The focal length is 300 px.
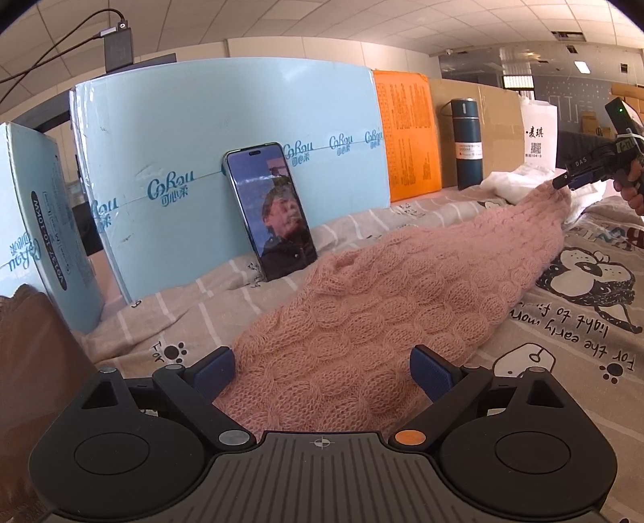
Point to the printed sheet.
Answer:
(583,322)

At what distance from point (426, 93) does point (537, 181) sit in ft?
1.034

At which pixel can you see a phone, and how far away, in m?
(273, 209), 0.333 m

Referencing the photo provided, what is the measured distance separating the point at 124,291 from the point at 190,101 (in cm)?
21.2

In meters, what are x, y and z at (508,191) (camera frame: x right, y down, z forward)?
(0.341, -0.157, 0.461)

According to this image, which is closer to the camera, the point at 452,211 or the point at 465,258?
the point at 465,258

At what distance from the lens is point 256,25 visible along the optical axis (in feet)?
9.256

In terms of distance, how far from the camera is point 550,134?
0.764 metres

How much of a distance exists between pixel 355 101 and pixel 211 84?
251mm

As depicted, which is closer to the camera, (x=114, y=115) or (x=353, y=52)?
(x=114, y=115)

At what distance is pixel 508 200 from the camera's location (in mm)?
468

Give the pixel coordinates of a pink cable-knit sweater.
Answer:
(382, 314)

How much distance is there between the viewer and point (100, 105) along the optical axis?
193mm

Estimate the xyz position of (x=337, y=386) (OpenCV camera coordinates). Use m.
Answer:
(0.007, 0.055, 0.144)

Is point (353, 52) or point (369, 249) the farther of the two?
point (353, 52)

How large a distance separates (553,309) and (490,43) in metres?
6.245

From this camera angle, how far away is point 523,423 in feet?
0.186

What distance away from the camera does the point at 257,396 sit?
14.0 cm

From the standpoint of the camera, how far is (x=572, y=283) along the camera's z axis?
224 millimetres

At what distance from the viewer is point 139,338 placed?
23.1 centimetres
